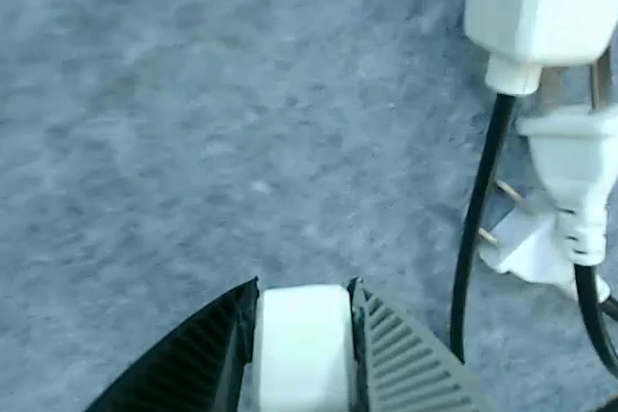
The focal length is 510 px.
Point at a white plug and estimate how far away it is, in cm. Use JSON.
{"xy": [540, 14], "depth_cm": 9.3}
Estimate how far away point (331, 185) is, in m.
0.13
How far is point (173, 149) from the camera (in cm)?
12.2
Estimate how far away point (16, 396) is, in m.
0.15
